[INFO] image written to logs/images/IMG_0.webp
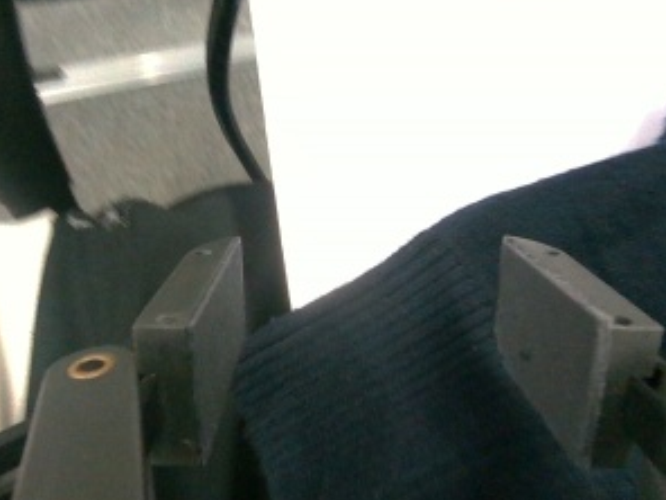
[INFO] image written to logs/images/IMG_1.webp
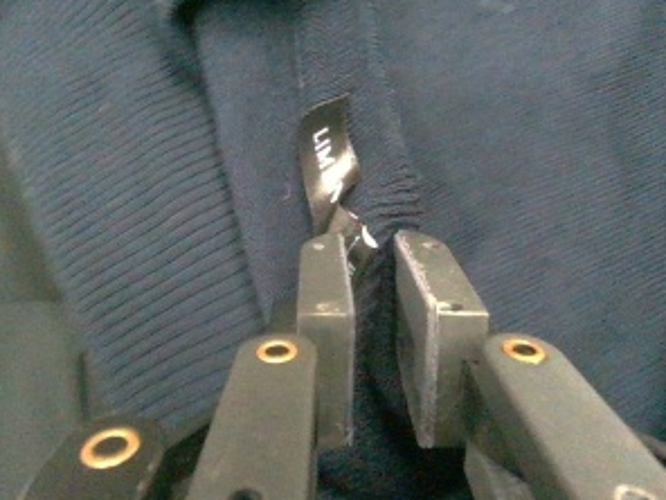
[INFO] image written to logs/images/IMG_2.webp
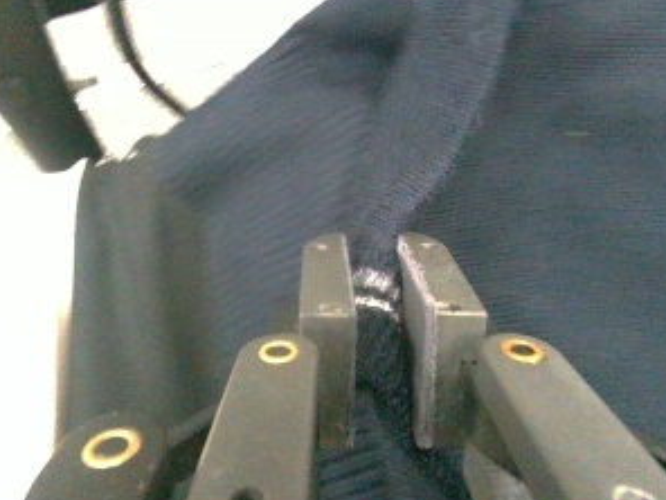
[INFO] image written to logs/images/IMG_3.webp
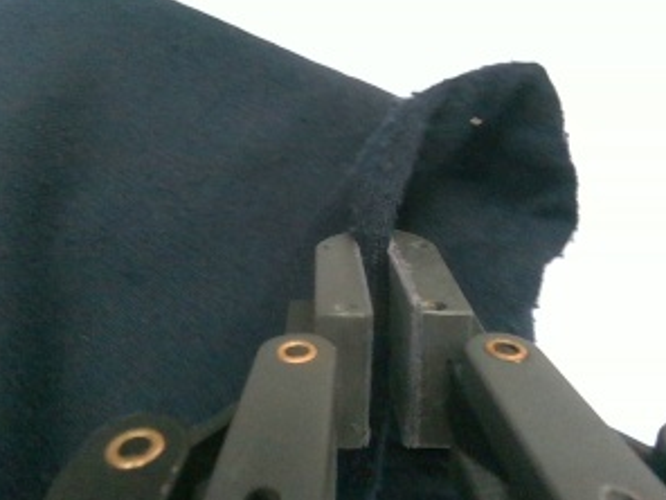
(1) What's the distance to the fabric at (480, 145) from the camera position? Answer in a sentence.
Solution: From the look of it, the fabric at (480, 145) is 14.9 centimetres from the camera.
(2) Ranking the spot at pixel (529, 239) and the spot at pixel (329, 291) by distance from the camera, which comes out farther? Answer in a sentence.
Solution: For the spot at pixel (529, 239) versus the spot at pixel (329, 291), the deeper object is the spot at pixel (529, 239).
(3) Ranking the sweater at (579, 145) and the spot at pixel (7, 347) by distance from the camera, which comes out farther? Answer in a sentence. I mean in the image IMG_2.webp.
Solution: Out of the sweater at (579, 145) and the spot at pixel (7, 347), the one further from the camera is the spot at pixel (7, 347).
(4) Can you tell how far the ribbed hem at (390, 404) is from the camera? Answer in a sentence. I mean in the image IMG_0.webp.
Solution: The z-distance from the camera to the ribbed hem at (390, 404) is 12.6 centimetres.
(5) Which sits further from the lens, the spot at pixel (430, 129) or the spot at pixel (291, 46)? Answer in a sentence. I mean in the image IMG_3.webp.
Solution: Of the two, the spot at pixel (291, 46) and the spot at pixel (430, 129), the farther is the spot at pixel (291, 46).
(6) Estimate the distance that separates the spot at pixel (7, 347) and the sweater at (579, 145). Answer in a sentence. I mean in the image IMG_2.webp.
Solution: The vector from the spot at pixel (7, 347) to the sweater at (579, 145) has a length of 24.9 centimetres.
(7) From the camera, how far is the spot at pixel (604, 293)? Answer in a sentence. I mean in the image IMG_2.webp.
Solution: The distance from the camera to the spot at pixel (604, 293) is 11.1 centimetres.
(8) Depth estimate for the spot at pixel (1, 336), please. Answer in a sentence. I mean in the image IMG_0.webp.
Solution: The camera sees the spot at pixel (1, 336) at a depth of 20.8 centimetres.
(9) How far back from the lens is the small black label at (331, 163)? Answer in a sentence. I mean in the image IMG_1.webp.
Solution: Looking through the camera, the small black label at (331, 163) is about 11.7 centimetres away.
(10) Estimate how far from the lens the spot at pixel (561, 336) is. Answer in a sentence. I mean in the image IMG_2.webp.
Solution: Seen from the camera, the spot at pixel (561, 336) lies at a depth of 10.5 centimetres.
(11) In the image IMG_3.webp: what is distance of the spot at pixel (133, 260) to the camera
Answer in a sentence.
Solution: The camera sees the spot at pixel (133, 260) at a depth of 14.4 centimetres.
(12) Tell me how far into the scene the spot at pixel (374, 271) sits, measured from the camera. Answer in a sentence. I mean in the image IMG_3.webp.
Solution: The distance from the camera to the spot at pixel (374, 271) is 10.5 centimetres.
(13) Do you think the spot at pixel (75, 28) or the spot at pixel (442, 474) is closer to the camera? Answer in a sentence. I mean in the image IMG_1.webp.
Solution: Depth-wise, of the spot at pixel (75, 28) and the spot at pixel (442, 474), the nearer is the spot at pixel (442, 474).
